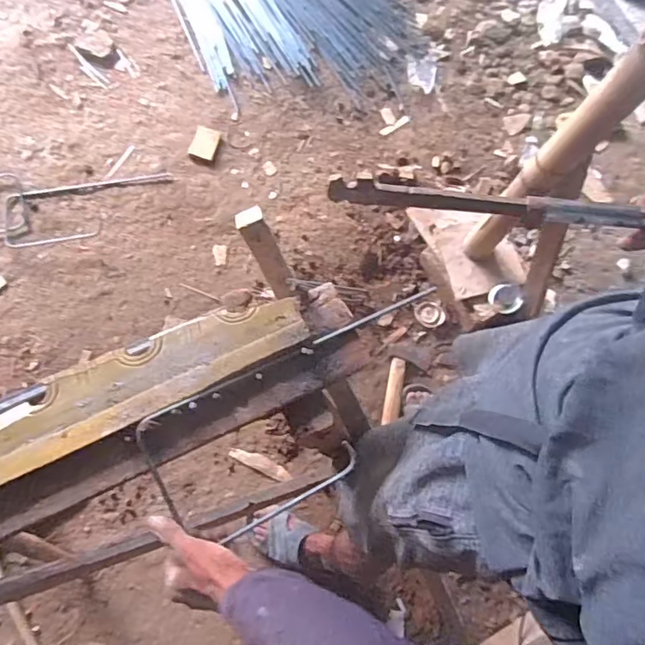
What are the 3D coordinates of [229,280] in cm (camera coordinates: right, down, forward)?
(-25.5, -11.6, 143.8)

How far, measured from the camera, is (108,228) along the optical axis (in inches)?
57.09

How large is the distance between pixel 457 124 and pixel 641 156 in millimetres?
619

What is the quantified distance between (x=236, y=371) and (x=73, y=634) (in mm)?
1094

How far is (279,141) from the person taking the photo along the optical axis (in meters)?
1.597

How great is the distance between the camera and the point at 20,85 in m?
1.528

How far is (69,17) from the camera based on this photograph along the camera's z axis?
1.641 meters

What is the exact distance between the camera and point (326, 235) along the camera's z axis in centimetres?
154.1

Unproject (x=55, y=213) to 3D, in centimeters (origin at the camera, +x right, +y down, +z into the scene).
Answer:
(-74.4, -30.3, 144.0)

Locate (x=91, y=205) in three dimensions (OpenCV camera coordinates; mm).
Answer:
(-649, -330, 1455)

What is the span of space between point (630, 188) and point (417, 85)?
2.564 ft

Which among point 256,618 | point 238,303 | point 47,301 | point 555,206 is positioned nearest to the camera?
point 256,618

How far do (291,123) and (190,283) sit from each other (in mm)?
609

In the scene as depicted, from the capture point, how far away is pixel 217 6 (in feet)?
5.606

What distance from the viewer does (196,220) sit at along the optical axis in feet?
4.805

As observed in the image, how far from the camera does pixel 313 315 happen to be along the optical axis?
660 mm

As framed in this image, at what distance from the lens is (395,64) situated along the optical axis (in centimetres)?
172.0

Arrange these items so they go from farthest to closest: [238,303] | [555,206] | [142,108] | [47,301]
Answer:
[142,108]
[47,301]
[238,303]
[555,206]

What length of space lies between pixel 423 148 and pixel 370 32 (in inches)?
17.67

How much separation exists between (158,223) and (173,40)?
2.142 ft

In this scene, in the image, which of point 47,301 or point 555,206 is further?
point 47,301

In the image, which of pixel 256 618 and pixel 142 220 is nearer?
pixel 256 618

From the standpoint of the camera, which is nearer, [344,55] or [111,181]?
[111,181]
